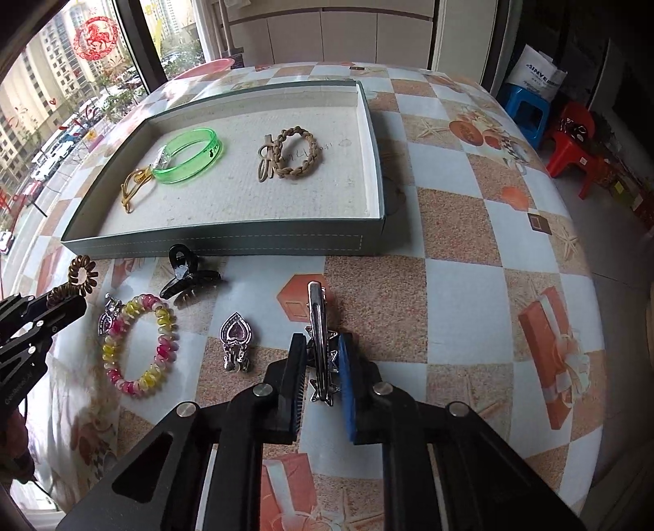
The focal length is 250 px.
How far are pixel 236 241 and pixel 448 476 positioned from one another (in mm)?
151

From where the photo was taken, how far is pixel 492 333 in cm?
12.6

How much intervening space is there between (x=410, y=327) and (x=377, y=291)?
2.9 centimetres

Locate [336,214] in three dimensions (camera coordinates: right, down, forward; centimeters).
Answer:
(1.1, -4.4, 16.8)

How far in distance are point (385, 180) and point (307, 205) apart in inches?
2.61

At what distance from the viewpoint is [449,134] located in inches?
8.38

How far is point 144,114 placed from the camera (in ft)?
1.003

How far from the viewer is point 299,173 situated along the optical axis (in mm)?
181

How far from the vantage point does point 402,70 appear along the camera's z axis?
1.016 ft

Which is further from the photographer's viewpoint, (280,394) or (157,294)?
(157,294)

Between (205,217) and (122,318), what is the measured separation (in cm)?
10.1

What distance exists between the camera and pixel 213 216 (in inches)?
6.83

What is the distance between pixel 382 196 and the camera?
0.132 meters

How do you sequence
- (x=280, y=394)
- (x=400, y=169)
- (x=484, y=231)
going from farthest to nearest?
1. (x=400, y=169)
2. (x=484, y=231)
3. (x=280, y=394)

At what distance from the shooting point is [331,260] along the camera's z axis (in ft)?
0.508

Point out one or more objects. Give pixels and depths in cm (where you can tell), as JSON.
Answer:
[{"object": "beaded bracelet", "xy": [141, 343]}, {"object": "green tray", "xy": [229, 241], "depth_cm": 14.3}, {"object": "silver star hair clip", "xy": [321, 343], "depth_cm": 11.7}]

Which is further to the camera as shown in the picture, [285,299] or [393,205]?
[393,205]

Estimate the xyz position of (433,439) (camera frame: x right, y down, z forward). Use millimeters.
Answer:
(35, 50, 61)
